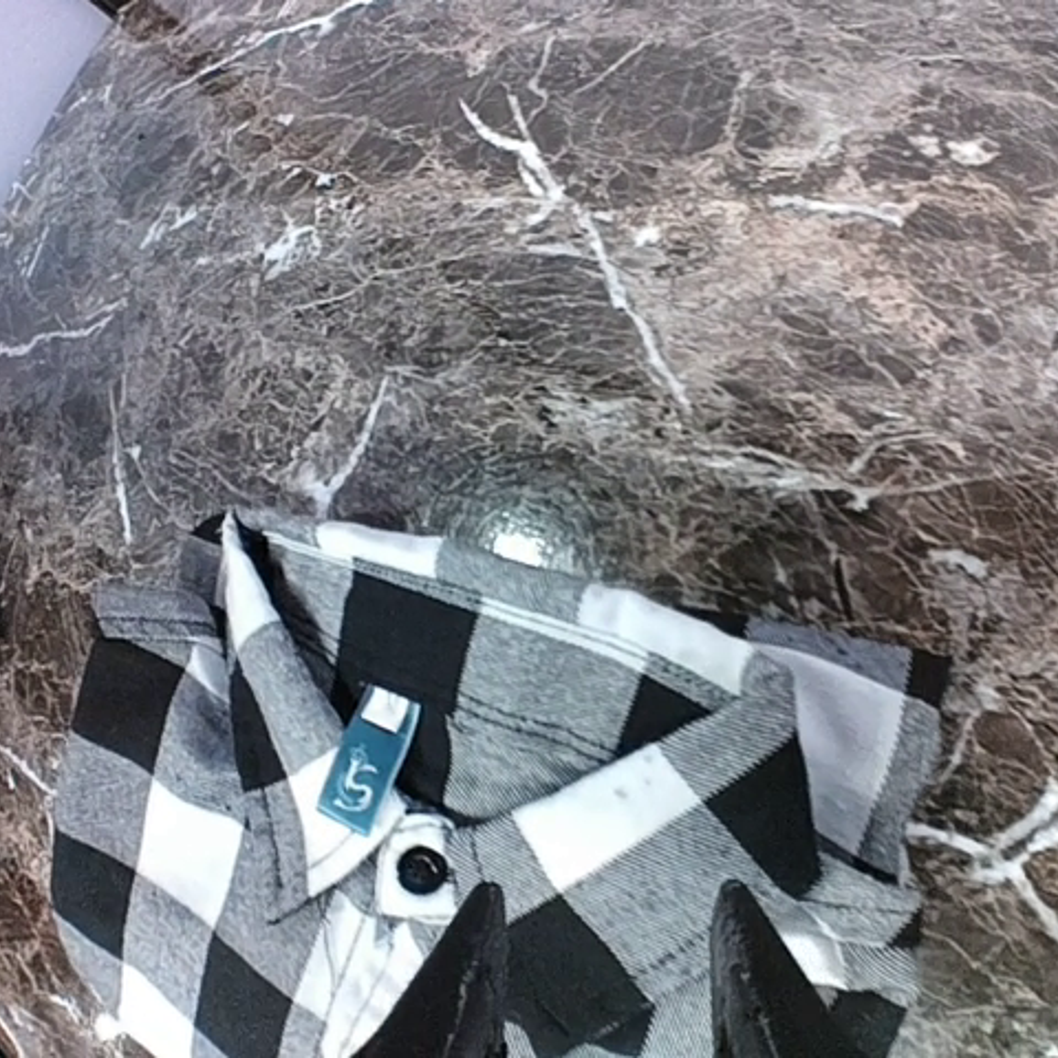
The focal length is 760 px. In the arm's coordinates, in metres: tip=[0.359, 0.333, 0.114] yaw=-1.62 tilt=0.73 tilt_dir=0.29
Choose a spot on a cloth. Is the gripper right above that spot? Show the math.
Cloth: pixel (622, 754)
Going straight down, the gripper lands at: (679, 852)
Error right in the picture ≈ -0.013 m
Error up in the picture ≈ 0.018 m
Picture right, in the arm's axes = (cos(yaw), sin(yaw)) = (cos(-1.62), sin(-1.62)) = (-0.049, -0.999)
Picture up, in the arm's axes = (-sin(yaw), cos(yaw)) = (0.999, -0.049)
Move = error right · picture right + error up · picture up = -0.013 · (-0.049, -0.999) + 0.018 · (0.999, -0.049) = (0.019, 0.012) m
Target = tip + move = (0.359, 0.333) + (0.019, 0.012) = (0.378, 0.345) m
Length of the move = √(0.019² + 0.012²) = 0.022 m
Lined up (within 0.02 m)? 0.022 ≥ 0.02, so no
